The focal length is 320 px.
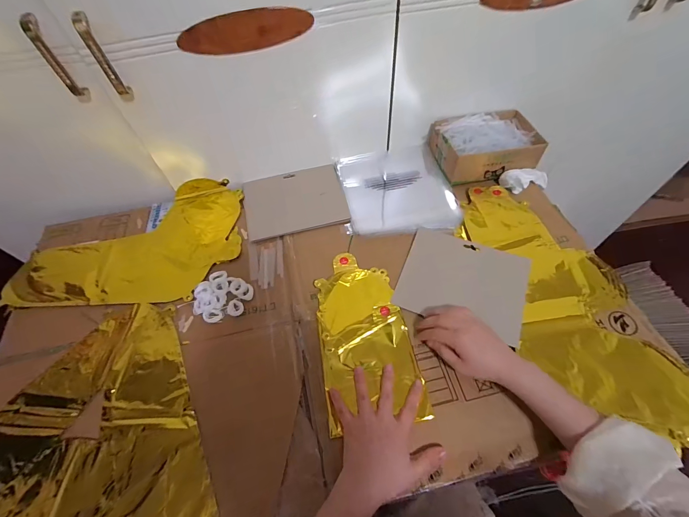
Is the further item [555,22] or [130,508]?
[555,22]

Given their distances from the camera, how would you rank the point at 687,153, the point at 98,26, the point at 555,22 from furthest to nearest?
the point at 555,22 > the point at 687,153 > the point at 98,26

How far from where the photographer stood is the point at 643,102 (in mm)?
1022

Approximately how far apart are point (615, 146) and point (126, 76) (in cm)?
145.3

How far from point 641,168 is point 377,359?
4.109ft

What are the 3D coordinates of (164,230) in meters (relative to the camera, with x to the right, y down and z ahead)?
(-0.356, -0.056, 0.632)

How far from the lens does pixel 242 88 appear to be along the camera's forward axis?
22.57 inches

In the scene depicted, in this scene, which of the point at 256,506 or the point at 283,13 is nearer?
the point at 256,506

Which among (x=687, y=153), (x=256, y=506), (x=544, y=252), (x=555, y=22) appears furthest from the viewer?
(x=555, y=22)

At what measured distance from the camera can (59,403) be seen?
18.72 inches

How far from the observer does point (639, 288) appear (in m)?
0.82

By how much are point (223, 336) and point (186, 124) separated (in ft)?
1.26

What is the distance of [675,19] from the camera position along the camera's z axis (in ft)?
2.88

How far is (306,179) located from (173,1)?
1.175 ft

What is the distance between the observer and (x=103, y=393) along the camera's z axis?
1.525 ft

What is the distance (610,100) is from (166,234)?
4.695 feet

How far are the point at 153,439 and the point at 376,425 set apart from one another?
29.7 centimetres

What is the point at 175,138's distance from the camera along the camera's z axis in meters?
0.58

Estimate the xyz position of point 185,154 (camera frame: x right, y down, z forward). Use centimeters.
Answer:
(-30.5, -20.0, 61.2)

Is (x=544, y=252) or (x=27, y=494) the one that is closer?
(x=27, y=494)

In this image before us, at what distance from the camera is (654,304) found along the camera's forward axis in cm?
78.4

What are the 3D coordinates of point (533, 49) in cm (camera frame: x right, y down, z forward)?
(69.6, -76.7, 117.2)

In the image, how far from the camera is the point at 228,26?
0.46 metres
